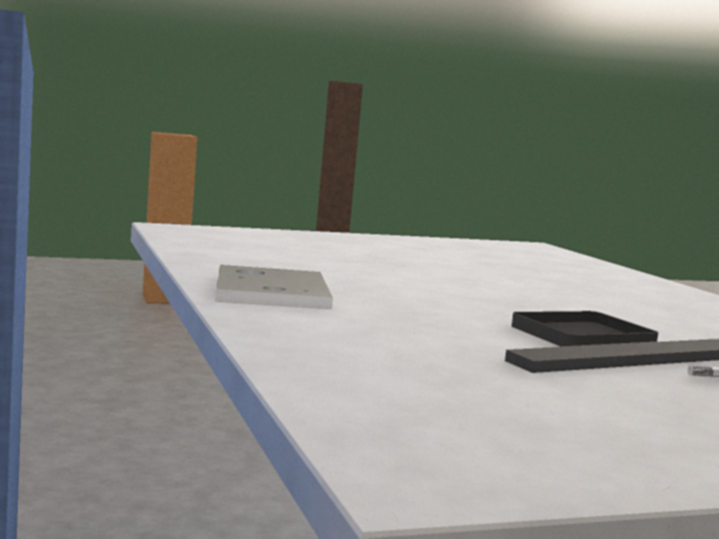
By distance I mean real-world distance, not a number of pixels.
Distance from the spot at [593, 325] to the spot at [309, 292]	274 mm
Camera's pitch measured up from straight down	81 degrees
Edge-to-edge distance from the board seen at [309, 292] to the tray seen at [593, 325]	167 mm
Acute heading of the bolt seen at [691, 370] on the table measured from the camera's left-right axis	8 degrees
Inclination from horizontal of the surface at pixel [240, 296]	89 degrees
